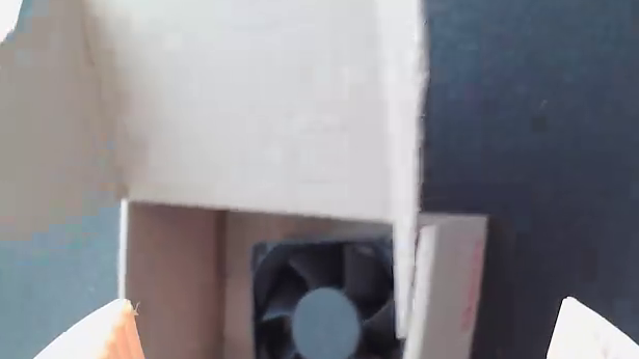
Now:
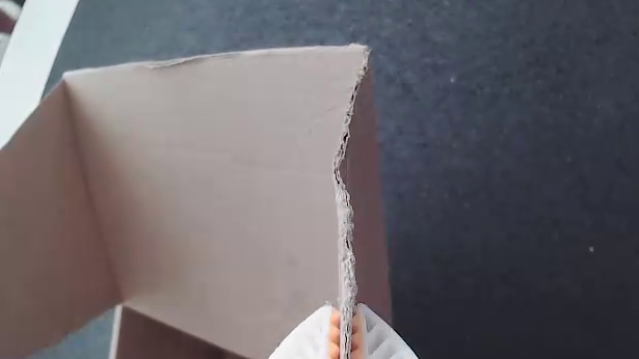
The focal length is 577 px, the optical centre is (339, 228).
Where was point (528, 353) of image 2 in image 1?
[524, 183]
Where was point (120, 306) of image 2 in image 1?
[125, 201]
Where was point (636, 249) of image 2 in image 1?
[605, 76]
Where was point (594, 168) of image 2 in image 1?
[553, 11]
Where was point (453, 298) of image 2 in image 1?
[443, 143]
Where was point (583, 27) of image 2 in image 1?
out of view
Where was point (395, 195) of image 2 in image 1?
hidden
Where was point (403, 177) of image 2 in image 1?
hidden
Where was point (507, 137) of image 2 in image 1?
out of view
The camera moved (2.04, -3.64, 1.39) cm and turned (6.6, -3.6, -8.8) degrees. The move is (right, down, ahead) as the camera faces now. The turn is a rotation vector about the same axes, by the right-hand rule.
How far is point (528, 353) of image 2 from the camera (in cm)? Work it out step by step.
Same point in image 1: (524, 183)
Lens distortion: too large to triangulate
Estimated depth ≈ 26.3 cm
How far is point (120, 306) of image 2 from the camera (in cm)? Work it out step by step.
Same point in image 1: (125, 201)
Lens distortion: too large to triangulate
Estimated depth ≈ 28.0 cm
